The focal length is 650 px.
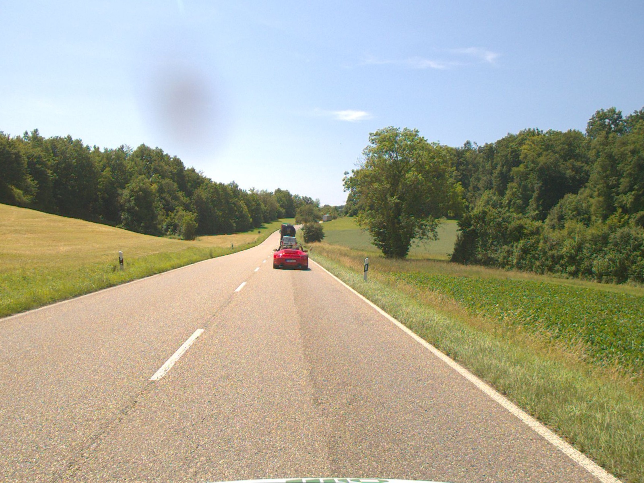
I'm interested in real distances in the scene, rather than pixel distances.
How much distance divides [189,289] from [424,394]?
13489 mm

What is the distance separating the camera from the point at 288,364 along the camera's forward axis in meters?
8.05

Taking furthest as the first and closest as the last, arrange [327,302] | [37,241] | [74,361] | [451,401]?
[37,241] → [327,302] → [74,361] → [451,401]

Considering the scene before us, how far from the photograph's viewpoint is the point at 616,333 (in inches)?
920

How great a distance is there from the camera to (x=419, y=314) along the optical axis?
13.1 meters

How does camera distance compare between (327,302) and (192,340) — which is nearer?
(192,340)

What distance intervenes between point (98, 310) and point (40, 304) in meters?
1.41

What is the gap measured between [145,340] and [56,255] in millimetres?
20973

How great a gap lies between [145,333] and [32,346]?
195cm

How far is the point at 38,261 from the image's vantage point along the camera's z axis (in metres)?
23.4

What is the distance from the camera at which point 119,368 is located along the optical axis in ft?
24.9

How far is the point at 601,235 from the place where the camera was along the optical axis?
80.4 meters

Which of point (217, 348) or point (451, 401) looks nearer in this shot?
point (451, 401)

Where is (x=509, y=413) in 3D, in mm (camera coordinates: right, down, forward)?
(1712, 1501, 5996)

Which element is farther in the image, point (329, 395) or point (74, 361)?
point (74, 361)

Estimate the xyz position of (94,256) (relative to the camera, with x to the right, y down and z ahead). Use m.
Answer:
(-10.77, 0.69, 30.43)

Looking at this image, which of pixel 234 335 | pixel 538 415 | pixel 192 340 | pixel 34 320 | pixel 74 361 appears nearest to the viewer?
pixel 538 415

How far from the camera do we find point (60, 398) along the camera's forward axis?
20.0 ft

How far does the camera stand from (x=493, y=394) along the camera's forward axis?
6.67 metres

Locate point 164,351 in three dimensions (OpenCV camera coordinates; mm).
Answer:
(-2140, 1426, 8778)

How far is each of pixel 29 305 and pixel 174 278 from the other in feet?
35.8

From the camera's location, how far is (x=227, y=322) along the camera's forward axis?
1206 cm

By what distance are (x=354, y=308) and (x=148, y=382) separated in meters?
8.48
